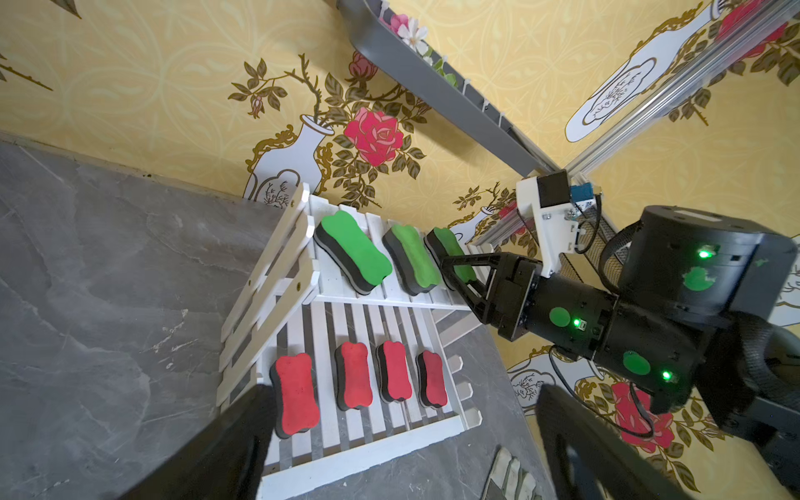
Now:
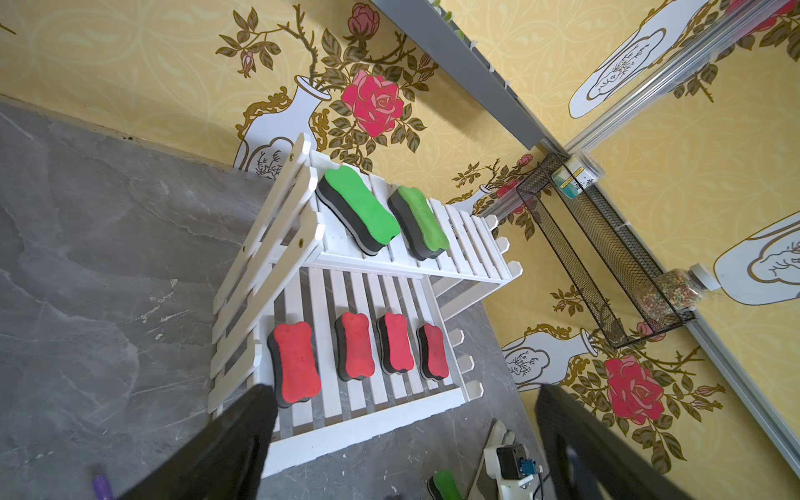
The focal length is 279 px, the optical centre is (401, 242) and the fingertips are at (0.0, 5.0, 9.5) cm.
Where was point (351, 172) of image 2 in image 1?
[347, 216]
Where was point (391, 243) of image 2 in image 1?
[384, 281]
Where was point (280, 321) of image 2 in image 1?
[282, 352]
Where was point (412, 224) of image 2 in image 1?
[405, 262]
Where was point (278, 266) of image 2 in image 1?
[280, 302]
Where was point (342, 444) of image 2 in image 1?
[341, 475]
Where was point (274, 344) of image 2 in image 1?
[276, 376]
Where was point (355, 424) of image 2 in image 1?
[353, 455]
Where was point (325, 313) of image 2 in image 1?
[325, 343]
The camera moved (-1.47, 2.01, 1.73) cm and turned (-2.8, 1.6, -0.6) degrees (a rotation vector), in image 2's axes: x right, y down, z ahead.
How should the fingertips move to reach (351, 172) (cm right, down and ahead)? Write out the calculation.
Match in image 1: (347, 216)
Lens distortion: small, but non-square pixels can throw off triangulation
Estimated depth ≈ 23.2 cm
Right of the camera ≈ -4.2 cm
Down from the camera ≈ -5.4 cm
From the fingertips = (right, down, depth) − fingertips = (-4.2, -5.4, 23.2) − (0.0, 5.0, 9.5) = (-4.2, -10.4, 13.7) cm
Between the fingers? no
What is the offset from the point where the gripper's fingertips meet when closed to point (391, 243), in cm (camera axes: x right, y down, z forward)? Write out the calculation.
Match in image 1: (384, 281)
Lens distortion: small, but non-square pixels can throw off triangulation
Estimated depth ≈ 25.0 cm
Right of the camera = (x − centre x) × depth / focal length = (391 − 401) × 25.0 / 279 = -0.9 cm
Down from the camera = (y − centre y) × depth / focal length = (243 − 242) × 25.0 / 279 = 0.1 cm
From the fingertips = (right, down, depth) − fingertips = (-0.9, 0.1, 25.0) − (0.0, 5.0, 9.5) = (-0.9, -4.9, 15.5) cm
Between the fingers? no
